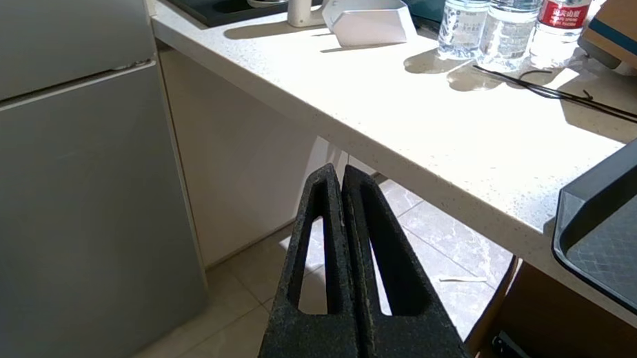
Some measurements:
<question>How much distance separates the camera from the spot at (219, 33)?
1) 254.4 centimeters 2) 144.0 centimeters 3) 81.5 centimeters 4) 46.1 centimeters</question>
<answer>3</answer>
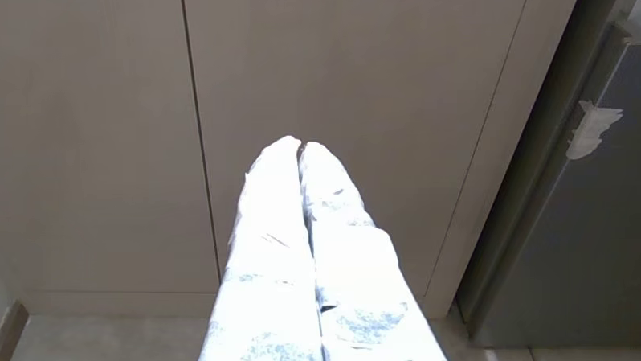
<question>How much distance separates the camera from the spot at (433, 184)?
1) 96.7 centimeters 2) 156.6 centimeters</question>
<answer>1</answer>
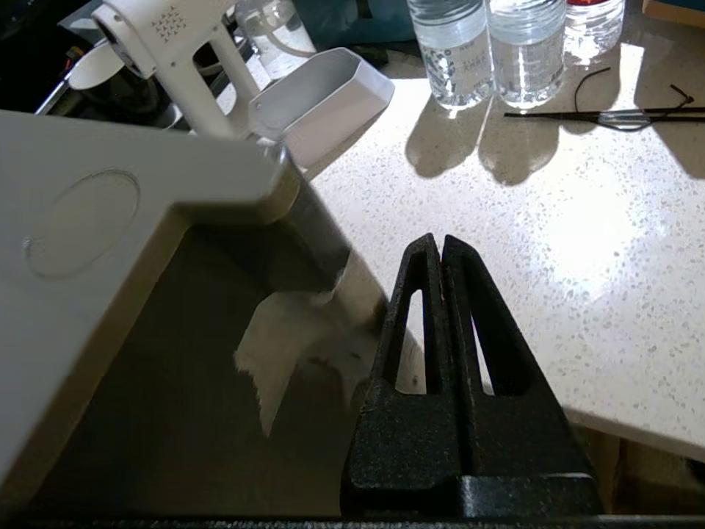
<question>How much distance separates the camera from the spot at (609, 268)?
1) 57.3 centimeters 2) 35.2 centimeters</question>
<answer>2</answer>
